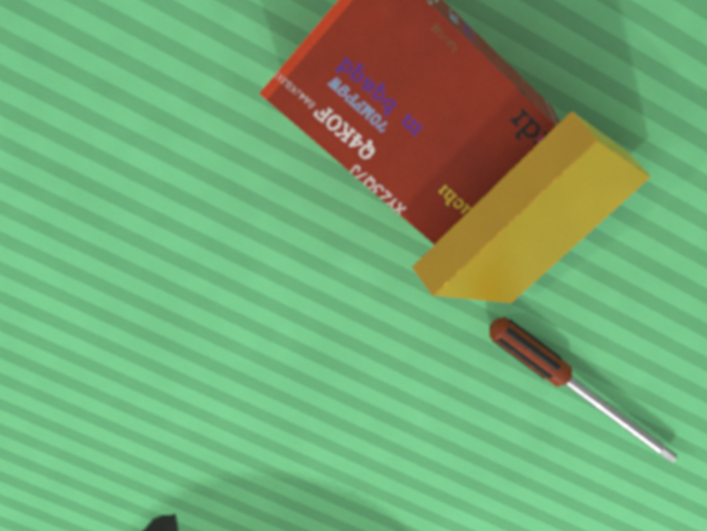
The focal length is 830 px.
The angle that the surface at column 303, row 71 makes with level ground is 0 deg.
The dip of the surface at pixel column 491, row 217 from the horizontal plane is 40 deg.
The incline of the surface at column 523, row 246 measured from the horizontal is 50 deg.
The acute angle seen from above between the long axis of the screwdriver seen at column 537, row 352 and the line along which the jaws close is 41 deg.
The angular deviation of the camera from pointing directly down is 26 deg.
